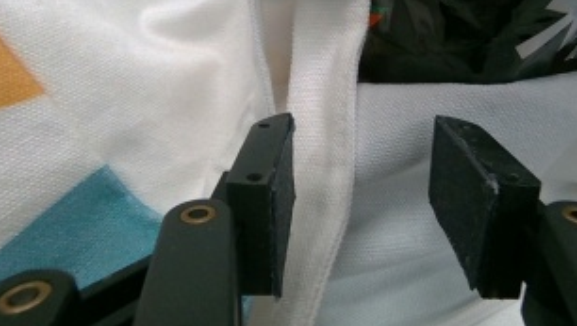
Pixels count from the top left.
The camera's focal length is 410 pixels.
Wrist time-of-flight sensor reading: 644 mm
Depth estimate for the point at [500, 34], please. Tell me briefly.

The depth is 11.5 cm.

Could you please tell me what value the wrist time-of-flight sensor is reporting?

The wrist time-of-flight sensor is reporting 644 mm.

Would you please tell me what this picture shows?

A black gripper with two open jaws is above white woven fabric with coloured patches, and a shiny black item is at the top right.

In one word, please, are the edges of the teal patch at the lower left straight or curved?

Straight

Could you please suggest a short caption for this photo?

Robot gripper over pale fabric

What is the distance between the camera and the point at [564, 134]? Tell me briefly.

Roughly 12.9 cm from the viewpoint.

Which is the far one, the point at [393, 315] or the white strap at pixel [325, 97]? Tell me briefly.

The point at [393, 315], I'd say.

